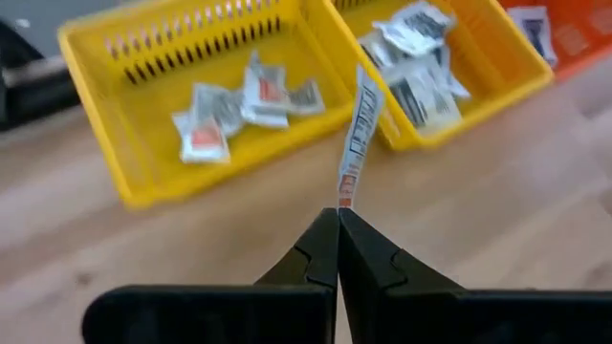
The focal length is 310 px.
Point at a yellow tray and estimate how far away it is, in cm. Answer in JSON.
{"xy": [143, 49], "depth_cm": 19.7}
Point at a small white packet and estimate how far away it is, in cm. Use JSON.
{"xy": [530, 17], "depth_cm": 26.3}
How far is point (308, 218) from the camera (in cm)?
21.4
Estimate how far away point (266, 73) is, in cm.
22.8
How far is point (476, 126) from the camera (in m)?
0.254
